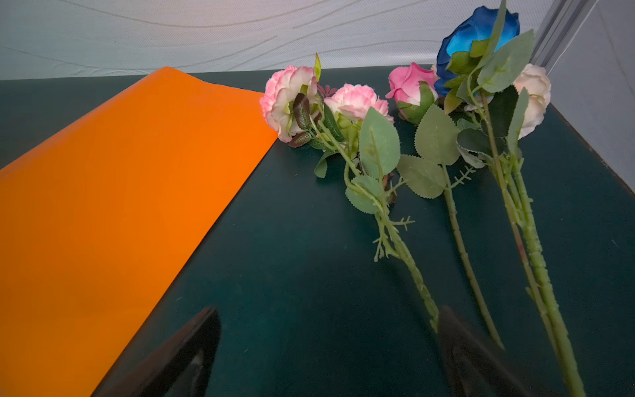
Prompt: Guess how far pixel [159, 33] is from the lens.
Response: ~36 centimeters.

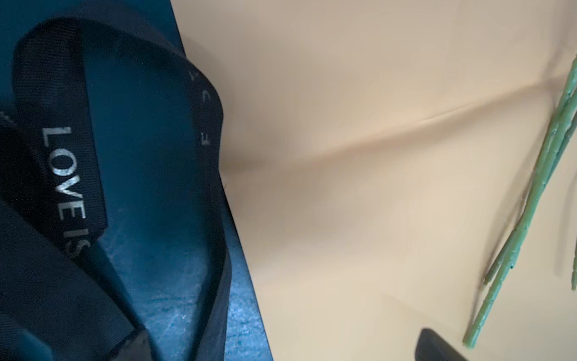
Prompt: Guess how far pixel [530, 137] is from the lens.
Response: ~21 centimeters.

